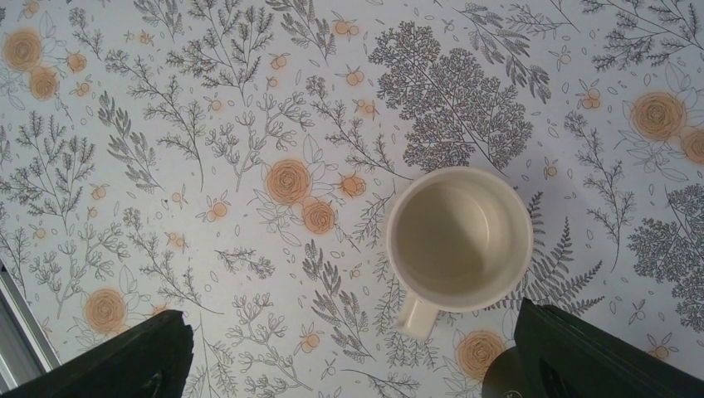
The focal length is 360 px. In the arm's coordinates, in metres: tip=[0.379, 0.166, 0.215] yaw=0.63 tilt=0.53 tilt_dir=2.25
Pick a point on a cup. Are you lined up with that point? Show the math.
Cup: at (461, 225)
Where the gripper would land: (372, 264)
Offset right in the image ≈ 0.072 m
Offset up in the image ≈ 0.031 m
Image right, in the arm's axes = (cos(yaw), sin(yaw)) = (cos(0.63), sin(0.63)) = (0.808, 0.589)
Image up, in the arm's axes = (-sin(yaw), cos(yaw)) = (-0.589, 0.808)
Move = offset right × image right + offset up × image up = 0.072 × (0.808, 0.589) + 0.031 × (-0.589, 0.808) = (0.040, 0.067) m
Goal = tip + move = (0.379, 0.166) + (0.040, 0.067) = (0.419, 0.233) m
Length of the move = √(0.040² + 0.067²) = 0.078 m
Lined up (within 0.02 m)? 0.078 ≥ 0.02, so no
